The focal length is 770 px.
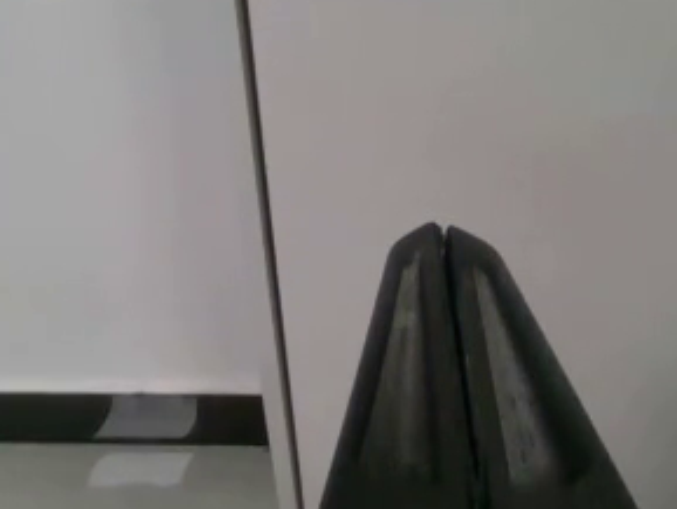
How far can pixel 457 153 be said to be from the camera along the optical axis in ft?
0.785

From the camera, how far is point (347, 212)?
252 mm

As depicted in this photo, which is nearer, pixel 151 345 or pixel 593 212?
pixel 593 212

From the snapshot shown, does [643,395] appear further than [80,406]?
No

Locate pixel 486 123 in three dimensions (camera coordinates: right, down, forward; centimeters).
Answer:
(4.5, -4.0, 23.3)

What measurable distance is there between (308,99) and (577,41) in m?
0.079

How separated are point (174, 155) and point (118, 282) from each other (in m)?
0.128

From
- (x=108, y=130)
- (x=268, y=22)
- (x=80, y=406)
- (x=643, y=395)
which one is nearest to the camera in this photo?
(x=268, y=22)

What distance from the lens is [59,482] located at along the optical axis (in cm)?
65.6

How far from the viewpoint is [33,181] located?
515 mm

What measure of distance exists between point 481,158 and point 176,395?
1.583ft

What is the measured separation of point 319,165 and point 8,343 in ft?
1.550

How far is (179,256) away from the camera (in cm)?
56.0

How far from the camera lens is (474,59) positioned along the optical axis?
22.0 centimetres

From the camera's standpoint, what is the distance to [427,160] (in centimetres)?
24.0

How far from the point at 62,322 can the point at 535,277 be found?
1.452 feet

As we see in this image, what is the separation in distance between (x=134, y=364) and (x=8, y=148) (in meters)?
0.217

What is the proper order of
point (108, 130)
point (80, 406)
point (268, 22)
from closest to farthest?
point (268, 22)
point (108, 130)
point (80, 406)

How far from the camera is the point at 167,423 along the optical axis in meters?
0.678

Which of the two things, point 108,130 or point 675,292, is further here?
point 108,130

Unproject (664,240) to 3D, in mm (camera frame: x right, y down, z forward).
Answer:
(113, -5, 259)

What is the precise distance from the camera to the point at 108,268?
568mm

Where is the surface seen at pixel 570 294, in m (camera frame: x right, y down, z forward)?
(0.085, 0.015, 0.275)
